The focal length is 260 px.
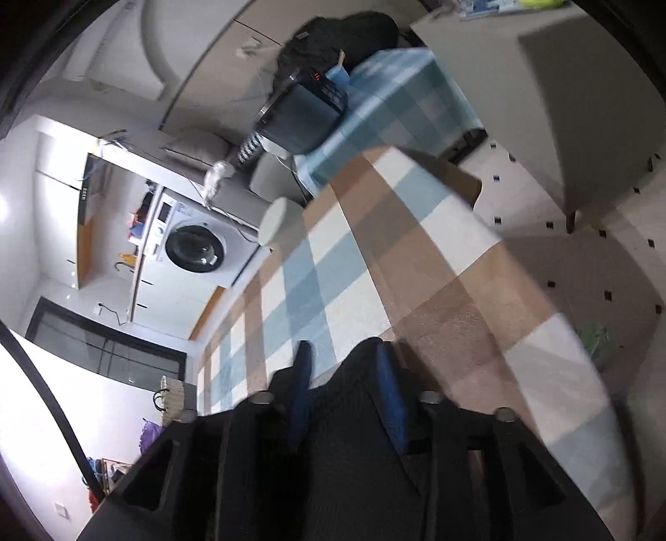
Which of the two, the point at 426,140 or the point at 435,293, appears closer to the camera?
the point at 435,293

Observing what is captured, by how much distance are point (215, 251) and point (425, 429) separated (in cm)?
213.4

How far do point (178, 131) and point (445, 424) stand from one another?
2667 mm

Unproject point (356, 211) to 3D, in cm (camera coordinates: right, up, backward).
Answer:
(1.8, 9.2, -29.9)

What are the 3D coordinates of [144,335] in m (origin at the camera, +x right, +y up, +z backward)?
(-2.475, -0.603, -2.463)

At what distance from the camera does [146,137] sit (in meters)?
1.428

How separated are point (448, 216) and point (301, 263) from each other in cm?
21.6

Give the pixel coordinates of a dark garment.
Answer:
(354,437)

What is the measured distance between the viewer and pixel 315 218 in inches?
14.57

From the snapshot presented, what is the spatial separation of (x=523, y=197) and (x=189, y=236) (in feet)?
6.986

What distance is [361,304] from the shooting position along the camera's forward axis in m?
0.241

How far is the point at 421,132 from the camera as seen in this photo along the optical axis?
2.131ft

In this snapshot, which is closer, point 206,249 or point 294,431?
point 294,431

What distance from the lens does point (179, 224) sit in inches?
65.98

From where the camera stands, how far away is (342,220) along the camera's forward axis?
0.315 meters

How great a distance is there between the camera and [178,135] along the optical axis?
1562mm

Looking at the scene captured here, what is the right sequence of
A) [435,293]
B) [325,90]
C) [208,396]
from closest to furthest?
[435,293]
[208,396]
[325,90]

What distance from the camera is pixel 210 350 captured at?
0.567 metres
